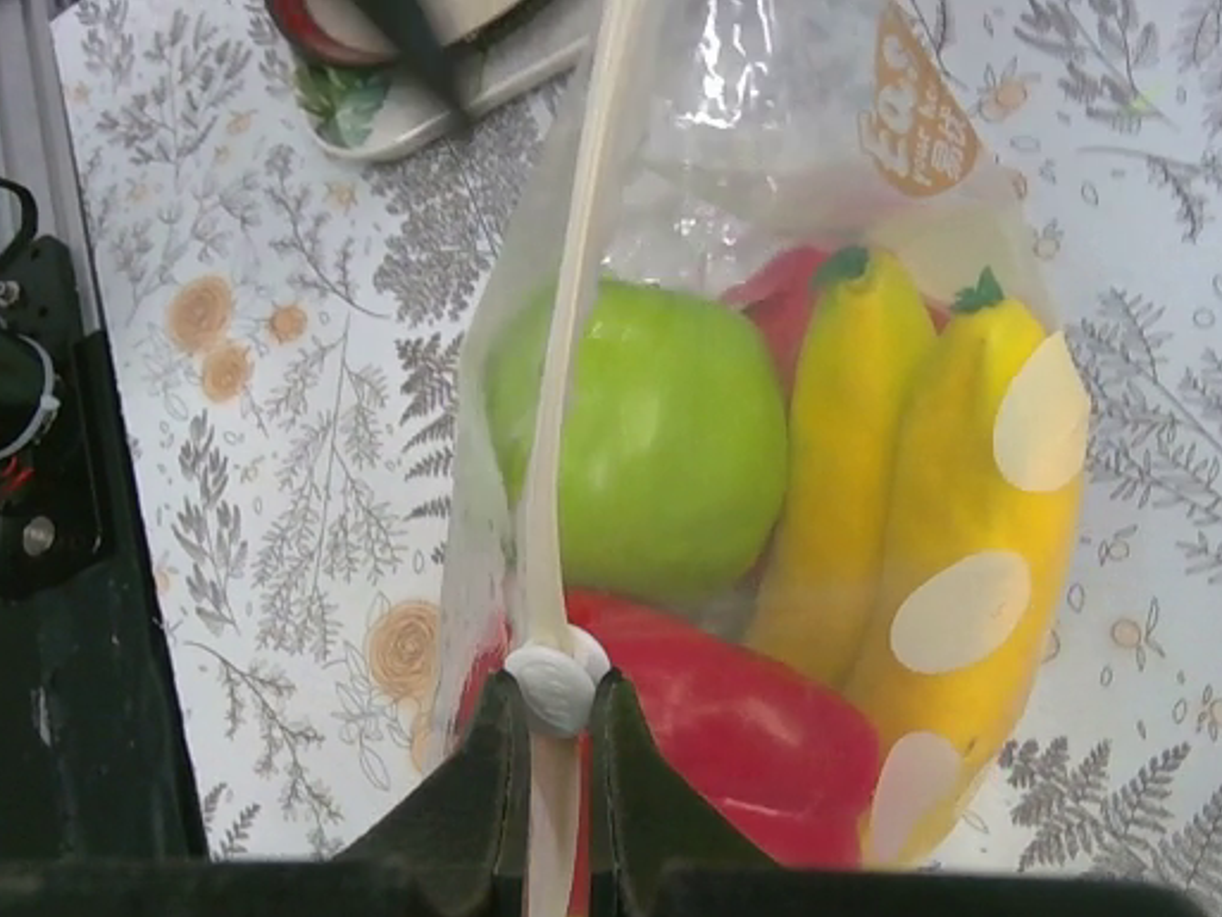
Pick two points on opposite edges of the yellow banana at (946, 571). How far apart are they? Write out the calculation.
Physical size ~ 3.5 cm
Endpoints: (883, 558), (1058, 595)
Apparent size = sqrt((1058 - 883)**2 + (595 - 558)**2) = 179 px
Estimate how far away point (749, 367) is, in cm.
19.9
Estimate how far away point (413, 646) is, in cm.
37.5
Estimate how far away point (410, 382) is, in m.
0.405
